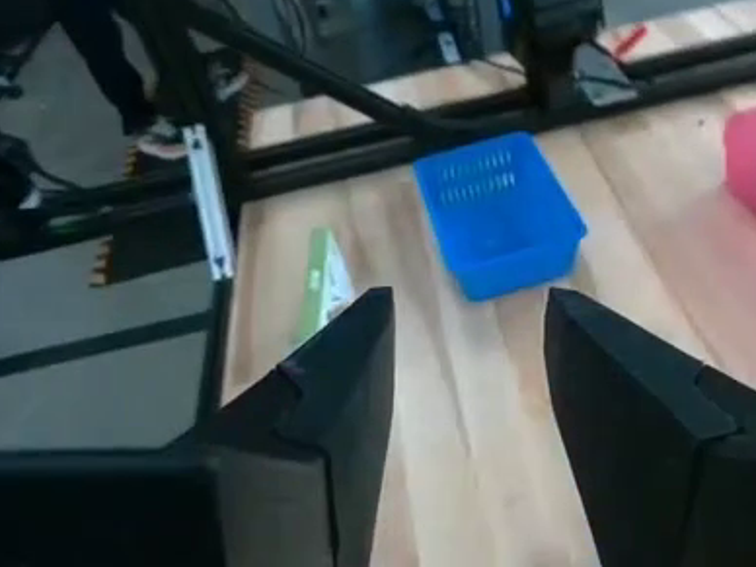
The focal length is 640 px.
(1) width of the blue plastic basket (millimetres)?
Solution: 125 mm.
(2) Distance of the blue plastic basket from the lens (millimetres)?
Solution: 601 mm.
